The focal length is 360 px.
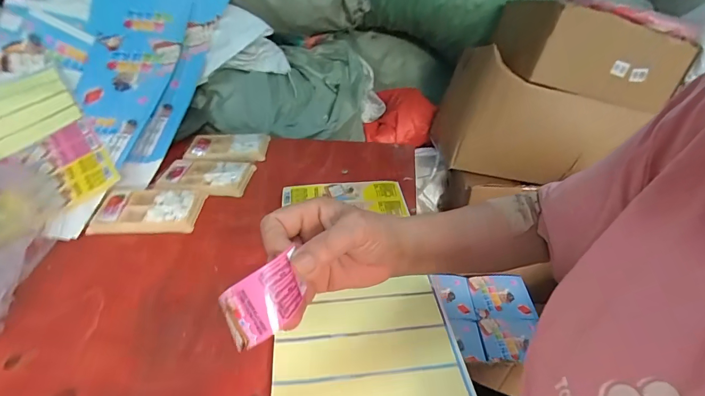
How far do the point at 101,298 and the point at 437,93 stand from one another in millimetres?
1192

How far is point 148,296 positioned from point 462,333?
0.769 m

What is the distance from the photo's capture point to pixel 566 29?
75.9cm

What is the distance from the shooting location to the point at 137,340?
0.354 metres

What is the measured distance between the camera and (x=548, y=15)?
0.757 meters

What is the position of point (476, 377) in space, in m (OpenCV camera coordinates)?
(0.230, 0.333, 0.674)

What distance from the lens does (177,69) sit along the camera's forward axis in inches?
24.32

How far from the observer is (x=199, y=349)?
1.139 feet

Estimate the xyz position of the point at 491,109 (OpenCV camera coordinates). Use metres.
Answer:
(0.322, -0.206, 0.842)

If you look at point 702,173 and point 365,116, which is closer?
point 702,173

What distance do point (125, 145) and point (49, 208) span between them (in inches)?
4.95

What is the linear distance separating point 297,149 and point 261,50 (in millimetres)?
230

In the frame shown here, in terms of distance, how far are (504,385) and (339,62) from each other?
800mm

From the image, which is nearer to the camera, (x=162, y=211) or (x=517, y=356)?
(x=162, y=211)

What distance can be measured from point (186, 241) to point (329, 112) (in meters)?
0.422

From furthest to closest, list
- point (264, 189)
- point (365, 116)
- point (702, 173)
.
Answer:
point (365, 116), point (264, 189), point (702, 173)

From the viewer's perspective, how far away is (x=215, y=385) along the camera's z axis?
321mm

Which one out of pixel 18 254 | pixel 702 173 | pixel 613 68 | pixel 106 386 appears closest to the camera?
pixel 702 173

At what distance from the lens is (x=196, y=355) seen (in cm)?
34.2

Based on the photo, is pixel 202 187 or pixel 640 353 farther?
pixel 202 187

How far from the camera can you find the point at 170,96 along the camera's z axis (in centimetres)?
60.8

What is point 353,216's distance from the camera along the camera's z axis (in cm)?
25.5

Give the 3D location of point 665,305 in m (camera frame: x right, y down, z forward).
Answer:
(0.167, 0.058, 0.194)
